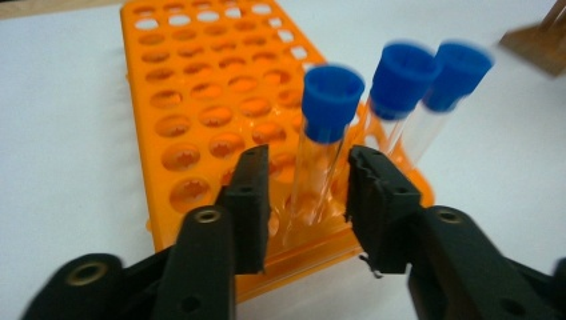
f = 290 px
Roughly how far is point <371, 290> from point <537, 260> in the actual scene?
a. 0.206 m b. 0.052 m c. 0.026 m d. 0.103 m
d
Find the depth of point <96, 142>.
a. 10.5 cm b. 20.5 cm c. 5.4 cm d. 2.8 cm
b
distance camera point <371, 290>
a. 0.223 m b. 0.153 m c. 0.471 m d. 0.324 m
b
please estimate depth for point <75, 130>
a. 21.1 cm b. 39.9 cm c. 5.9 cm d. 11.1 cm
a
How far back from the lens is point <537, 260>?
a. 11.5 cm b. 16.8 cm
b
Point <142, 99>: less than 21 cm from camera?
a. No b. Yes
b
